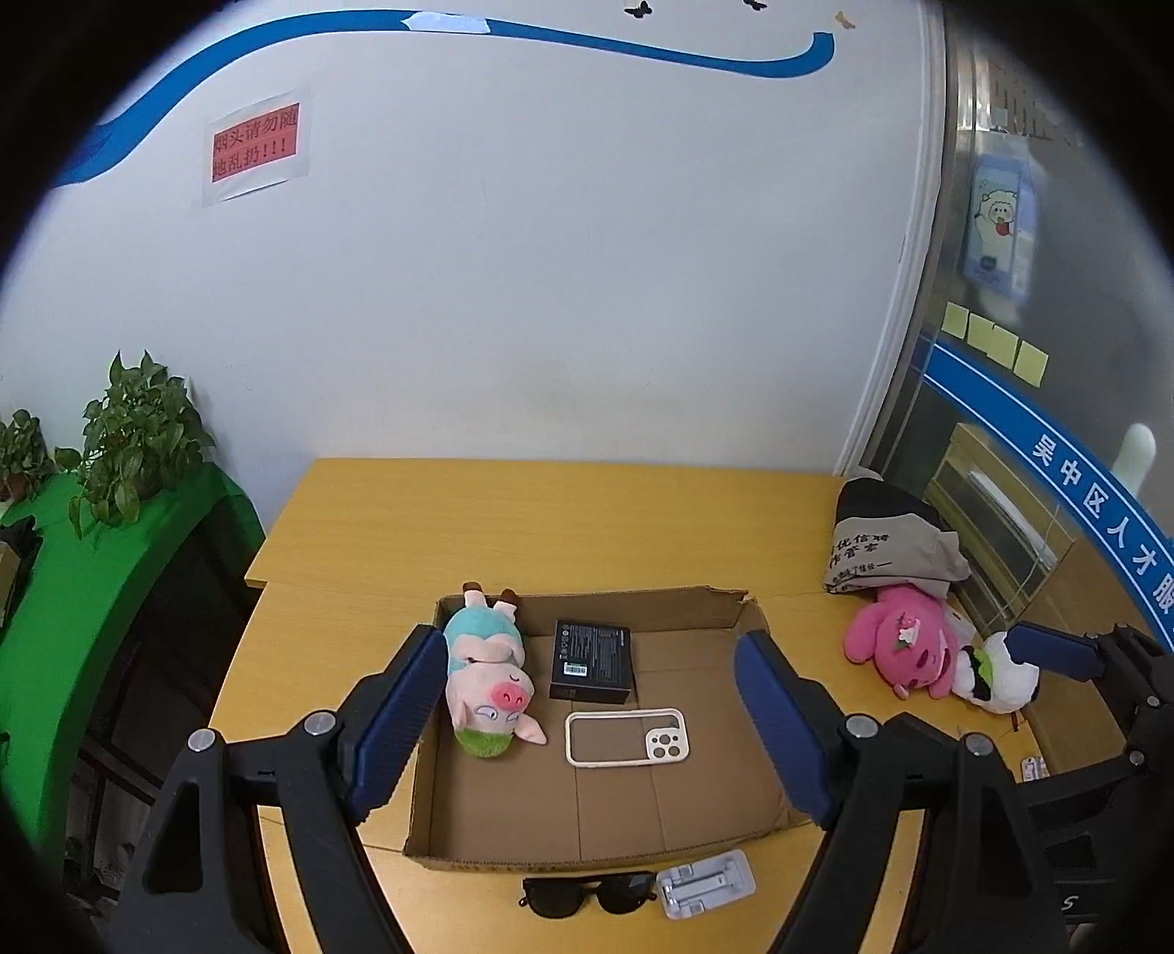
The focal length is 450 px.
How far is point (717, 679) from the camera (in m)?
0.585
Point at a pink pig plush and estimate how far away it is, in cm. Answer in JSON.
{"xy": [489, 676], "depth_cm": 46.4}
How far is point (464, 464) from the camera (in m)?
0.972
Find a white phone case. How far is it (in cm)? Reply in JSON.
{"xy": [626, 736], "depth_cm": 51.1}
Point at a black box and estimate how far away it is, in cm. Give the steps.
Location: (593, 659)
Edge pixels: (552, 659), (633, 666)
Apparent size = sqrt((633 - 552)^2 + (666 - 659)^2) = 81 px
True size ≈ 10.3 cm
Distance from the camera = focal length * true size / apparent size = 450 * 10.3 / 81 = 57.2 cm
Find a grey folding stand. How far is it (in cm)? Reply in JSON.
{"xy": [706, 883], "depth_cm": 34.8}
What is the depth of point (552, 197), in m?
0.661
